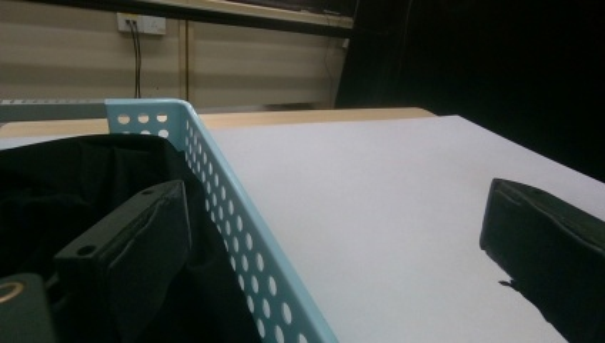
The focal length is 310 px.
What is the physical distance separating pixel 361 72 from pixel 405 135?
44.55 inches

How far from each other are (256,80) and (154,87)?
1.665 feet

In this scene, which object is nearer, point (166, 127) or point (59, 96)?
point (166, 127)

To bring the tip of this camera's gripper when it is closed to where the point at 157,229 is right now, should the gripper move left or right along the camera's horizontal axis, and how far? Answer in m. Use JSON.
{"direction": "left", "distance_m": 0.044}

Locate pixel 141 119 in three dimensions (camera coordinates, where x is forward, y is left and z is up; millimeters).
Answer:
(265, 137, 44)

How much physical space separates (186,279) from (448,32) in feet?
4.056

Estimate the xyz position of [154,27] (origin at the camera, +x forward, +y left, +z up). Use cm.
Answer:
(124.5, 59.4, 58.0)

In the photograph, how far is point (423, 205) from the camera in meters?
0.356

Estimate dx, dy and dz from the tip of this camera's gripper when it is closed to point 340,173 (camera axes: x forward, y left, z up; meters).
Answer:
(0.271, -0.038, 0.003)

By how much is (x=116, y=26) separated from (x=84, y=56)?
167mm

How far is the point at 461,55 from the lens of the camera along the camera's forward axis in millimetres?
1059

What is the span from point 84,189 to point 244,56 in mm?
1467

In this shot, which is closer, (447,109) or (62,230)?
(62,230)

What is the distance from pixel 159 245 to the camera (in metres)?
0.073

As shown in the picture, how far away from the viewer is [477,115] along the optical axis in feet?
3.346

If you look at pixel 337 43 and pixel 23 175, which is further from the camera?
pixel 337 43

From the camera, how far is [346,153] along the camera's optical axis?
43.4cm

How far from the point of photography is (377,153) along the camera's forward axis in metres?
0.453

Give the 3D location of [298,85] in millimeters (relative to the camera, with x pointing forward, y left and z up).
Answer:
(1805, 13, 501)

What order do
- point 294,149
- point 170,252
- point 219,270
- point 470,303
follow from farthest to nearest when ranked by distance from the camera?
point 294,149, point 470,303, point 219,270, point 170,252

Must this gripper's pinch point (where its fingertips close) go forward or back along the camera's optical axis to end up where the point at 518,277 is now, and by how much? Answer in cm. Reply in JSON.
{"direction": "back", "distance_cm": 3.4}

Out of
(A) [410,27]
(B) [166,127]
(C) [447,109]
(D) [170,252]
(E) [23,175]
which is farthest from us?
(A) [410,27]

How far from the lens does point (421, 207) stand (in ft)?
1.147

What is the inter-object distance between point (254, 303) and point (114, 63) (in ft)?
4.606

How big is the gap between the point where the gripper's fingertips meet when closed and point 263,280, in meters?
0.066

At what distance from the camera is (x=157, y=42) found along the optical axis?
1.293 metres

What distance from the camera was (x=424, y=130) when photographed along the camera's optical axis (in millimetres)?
582
